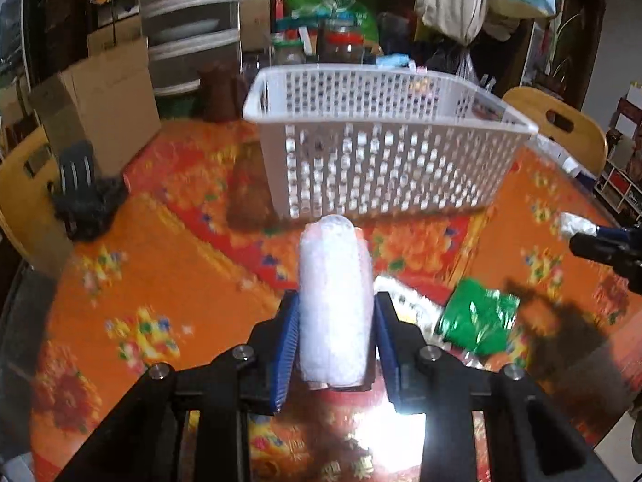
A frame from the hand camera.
> If a sorter got both items wrong, which would it have put in the 'large' bin: the white roll or the white basket seen at [384, 150]?
The white roll
> When sorting by increasing size, is it an error if the white roll comes earlier than the white basket seen at [384, 150]?
No
